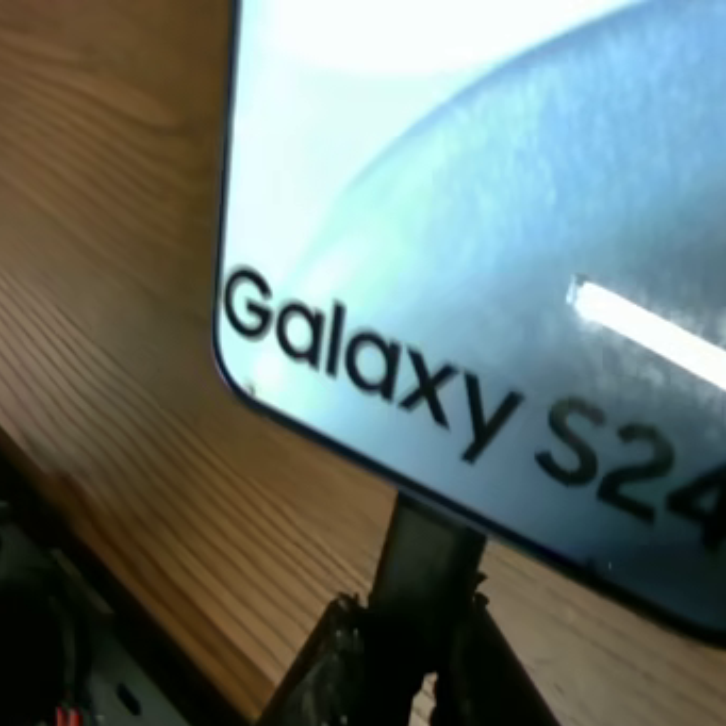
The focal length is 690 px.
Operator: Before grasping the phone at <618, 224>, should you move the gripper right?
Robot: Yes
